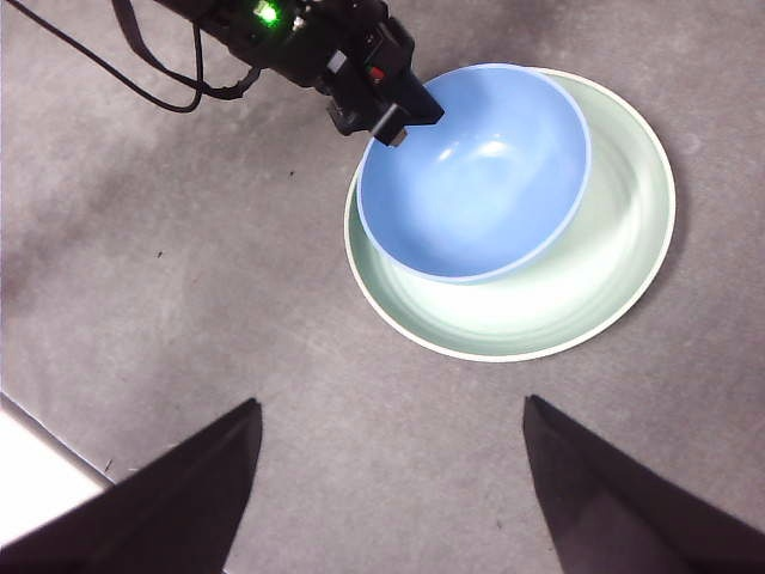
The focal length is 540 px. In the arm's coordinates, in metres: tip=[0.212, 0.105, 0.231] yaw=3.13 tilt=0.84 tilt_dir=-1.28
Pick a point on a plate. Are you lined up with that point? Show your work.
Plate: at (574, 293)
Spot straight below the gripper: (505, 482)
Error right in the image ≈ 0.051 m
Error up in the image ≈ 0.105 m
Image right, in the arm's axes = (cos(yaw), sin(yaw)) = (cos(3.13), sin(3.13)) = (-1.000, 0.012)
Image up, in the arm's axes = (-sin(yaw), cos(yaw)) = (-0.012, -1.000)
Move = error right × image right + error up × image up = 0.051 × (-1.000, 0.012) + 0.105 × (-0.012, -1.000) = (-0.052, -0.104) m
New position = tip + move = (0.212, 0.105) + (-0.052, -0.104) = (0.160, 0.001) m
Length of the move = √((-0.052)² + (-0.104)²) = 0.116 m
Lined up (within 0.02 m)? 0.116 ≥ 0.02, so no
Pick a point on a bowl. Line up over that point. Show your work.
Bowl: at (478, 168)
Spot straight below the gripper: (505, 482)
Error right in the image ≈ 0.000 m
Error up in the image ≈ 0.202 m
Image right, in the arm's axes = (cos(yaw), sin(yaw)) = (cos(3.13), sin(3.13)) = (-1.000, 0.012)
Image up, in the arm's axes = (-sin(yaw), cos(yaw)) = (-0.012, -1.000)
Move = error right × image right + error up × image up = 0.000 × (-1.000, 0.012) + 0.202 × (-0.012, -1.000) = (-0.002, -0.202) m
New position = tip + move = (0.212, 0.105) + (-0.002, -0.202) = (0.210, -0.097) m
Length of the move = √((-0.002)² + (-0.202)²) = 0.202 m
Lined up to begin with (within 0.02 m)? 0.202 ≥ 0.02, so no
